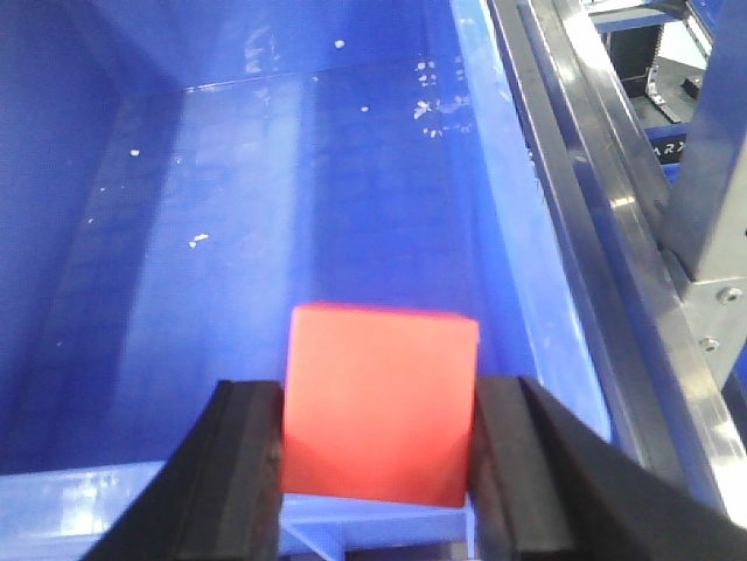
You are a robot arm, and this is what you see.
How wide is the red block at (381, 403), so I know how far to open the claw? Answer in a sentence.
I'd put it at 1.4 inches.
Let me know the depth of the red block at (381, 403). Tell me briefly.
Around 4.2 inches.
